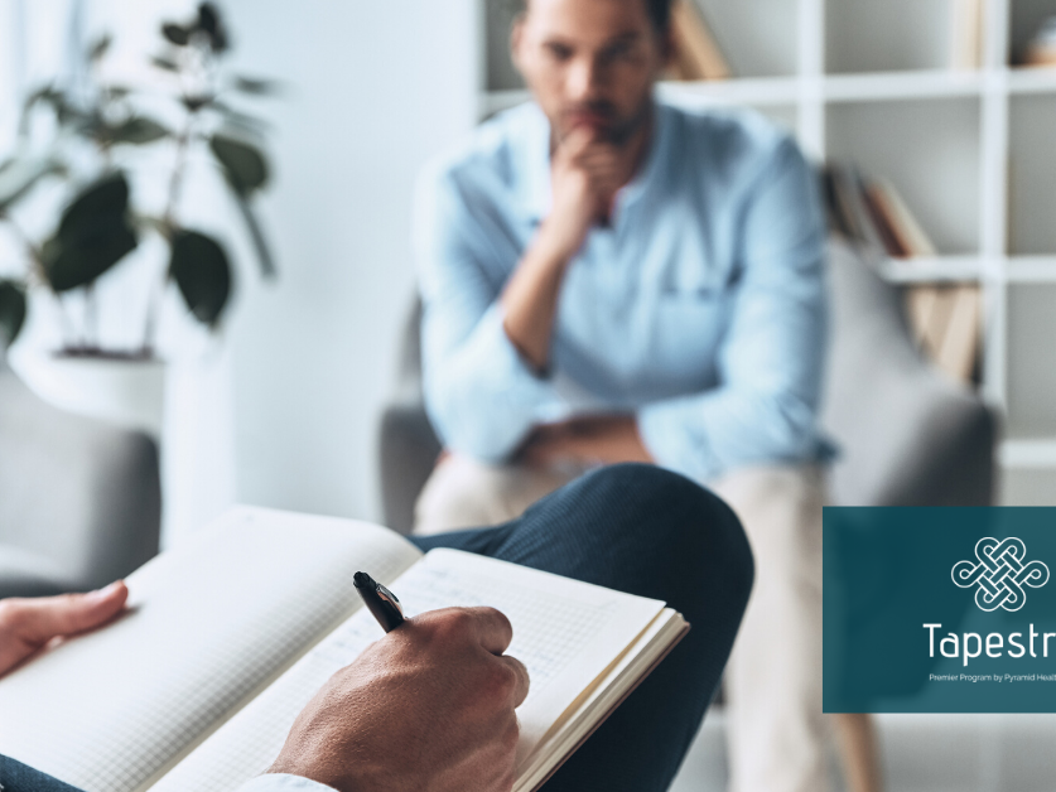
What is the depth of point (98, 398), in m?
2.059
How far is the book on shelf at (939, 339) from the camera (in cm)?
236.5
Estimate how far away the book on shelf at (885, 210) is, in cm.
238.3
